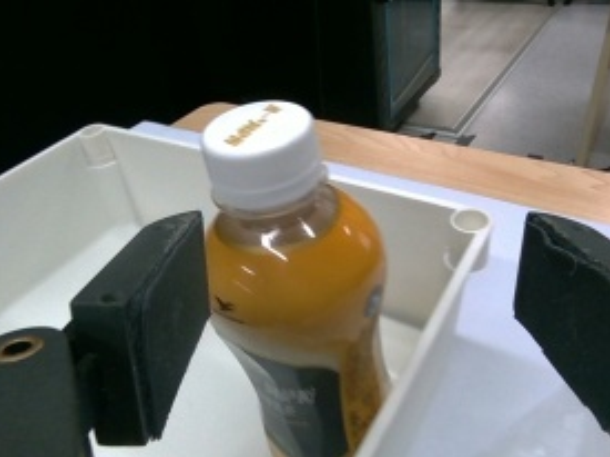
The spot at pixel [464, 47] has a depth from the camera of 2457 millimeters.
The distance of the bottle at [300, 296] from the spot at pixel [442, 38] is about 2802 millimeters.
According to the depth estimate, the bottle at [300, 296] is 127 millimeters from the camera.
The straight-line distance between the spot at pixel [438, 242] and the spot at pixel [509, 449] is 99 millimeters.
